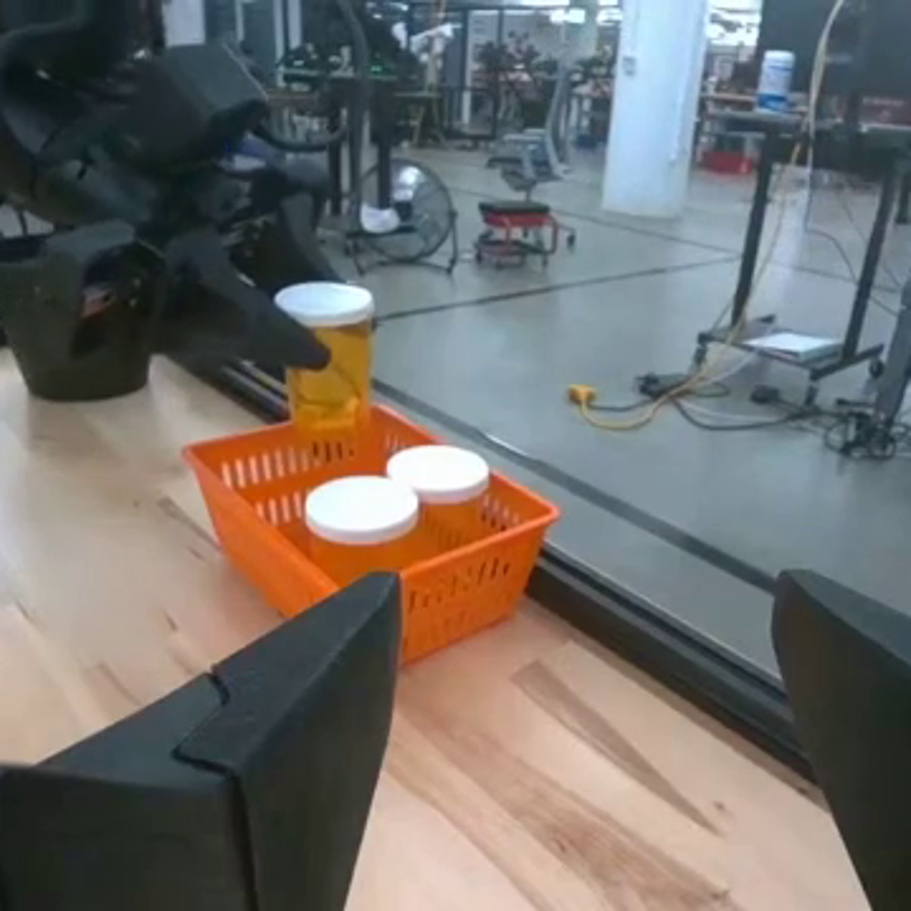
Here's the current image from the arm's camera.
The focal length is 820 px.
1. If you want to line up with the basket seen at 264,466, is it a left or a right move? Tell me briefly.
With respect to the fingers, the basket seen at 264,466 is located on the left.
2. How far am I from the white cap seen at 444,471, measured at the fingertips, in centimeters? A rough figure will do. Tell me briefly.
The white cap seen at 444,471 sits 26 cm from the gripper's fingertips.
